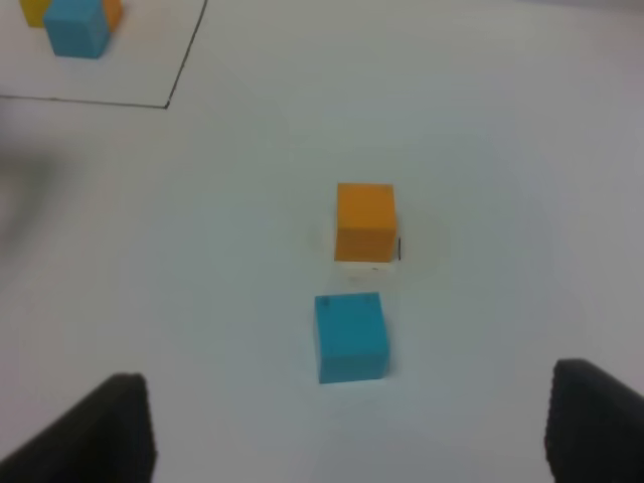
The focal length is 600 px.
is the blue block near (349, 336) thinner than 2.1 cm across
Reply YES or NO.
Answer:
NO
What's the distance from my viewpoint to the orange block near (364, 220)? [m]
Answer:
0.409 m
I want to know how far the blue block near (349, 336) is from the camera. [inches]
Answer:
14.1 in
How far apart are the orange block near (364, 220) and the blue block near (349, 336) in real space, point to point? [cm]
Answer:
8.8 cm
